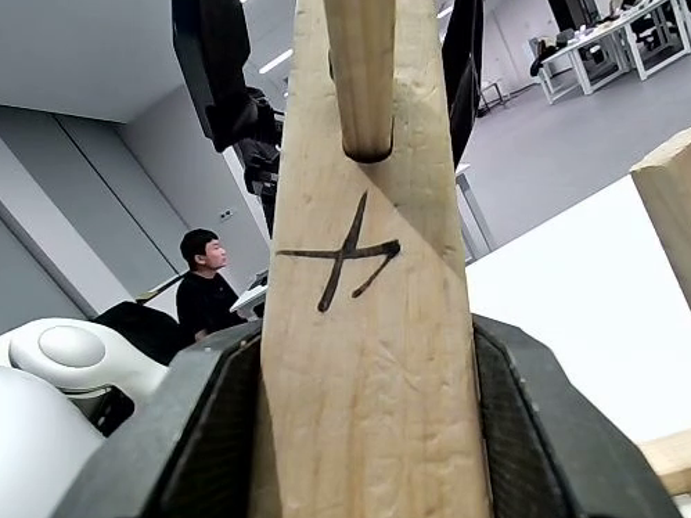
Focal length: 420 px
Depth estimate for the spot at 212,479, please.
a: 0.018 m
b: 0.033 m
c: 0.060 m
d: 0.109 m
c: 0.060 m
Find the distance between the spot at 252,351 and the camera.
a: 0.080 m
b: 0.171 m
a: 0.080 m
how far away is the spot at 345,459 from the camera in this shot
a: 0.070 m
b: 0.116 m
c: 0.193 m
a: 0.070 m
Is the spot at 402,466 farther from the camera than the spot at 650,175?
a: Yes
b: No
b: No
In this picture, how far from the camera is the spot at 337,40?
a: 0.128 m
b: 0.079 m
b: 0.079 m
